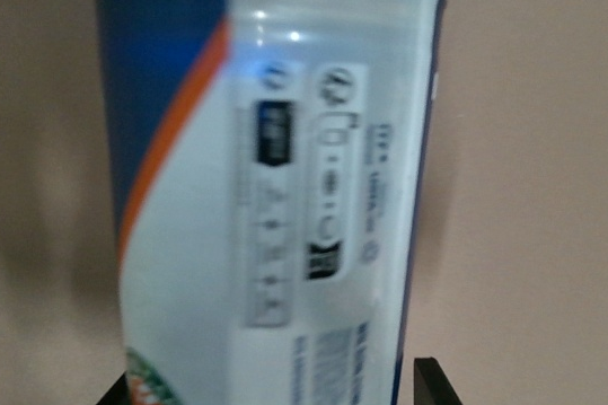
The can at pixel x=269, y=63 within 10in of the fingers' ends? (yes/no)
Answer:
Yes.
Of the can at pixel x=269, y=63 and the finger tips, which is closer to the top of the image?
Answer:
The can at pixel x=269, y=63.
